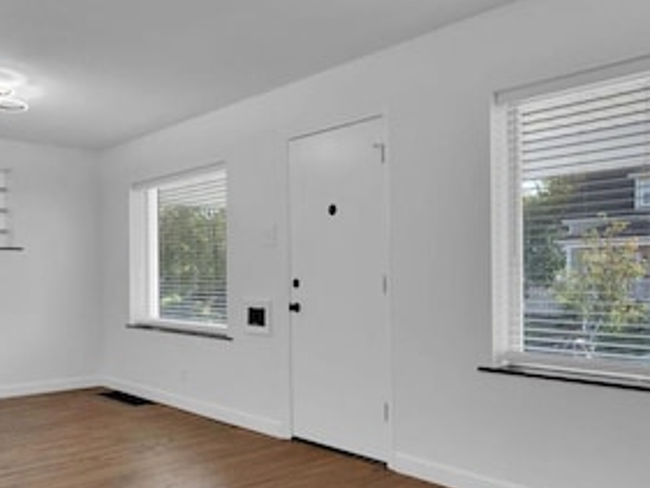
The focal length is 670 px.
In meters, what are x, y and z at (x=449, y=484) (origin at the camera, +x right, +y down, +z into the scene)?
(0.63, 1.25, 3.45)

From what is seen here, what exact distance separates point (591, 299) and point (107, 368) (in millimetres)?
4841

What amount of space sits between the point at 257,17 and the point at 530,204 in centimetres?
162

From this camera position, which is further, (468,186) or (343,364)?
(343,364)

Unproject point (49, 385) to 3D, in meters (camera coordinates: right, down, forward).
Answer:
(-2.64, 1.35, 6.14)

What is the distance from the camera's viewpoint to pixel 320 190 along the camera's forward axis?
4.37m

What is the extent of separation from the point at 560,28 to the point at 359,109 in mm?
1259

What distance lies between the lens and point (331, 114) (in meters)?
4.27

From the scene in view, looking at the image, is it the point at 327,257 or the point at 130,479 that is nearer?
the point at 130,479

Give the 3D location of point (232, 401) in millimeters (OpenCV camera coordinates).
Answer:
(-707, 1188, 4935)

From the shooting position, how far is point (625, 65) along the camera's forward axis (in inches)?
117

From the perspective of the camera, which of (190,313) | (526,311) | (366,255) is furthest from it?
(190,313)

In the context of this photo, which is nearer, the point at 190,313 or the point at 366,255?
the point at 366,255

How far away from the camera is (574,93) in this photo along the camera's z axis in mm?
3208

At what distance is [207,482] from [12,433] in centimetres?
187

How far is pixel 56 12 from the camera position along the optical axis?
319 centimetres

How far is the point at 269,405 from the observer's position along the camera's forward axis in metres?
4.63

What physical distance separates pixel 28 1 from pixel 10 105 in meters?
1.60

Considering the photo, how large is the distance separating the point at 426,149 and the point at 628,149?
1.00 metres

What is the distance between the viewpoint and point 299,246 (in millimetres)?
4502

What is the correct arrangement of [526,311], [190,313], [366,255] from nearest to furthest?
[526,311] < [366,255] < [190,313]

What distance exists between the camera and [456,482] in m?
3.42

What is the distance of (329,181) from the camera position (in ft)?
14.1
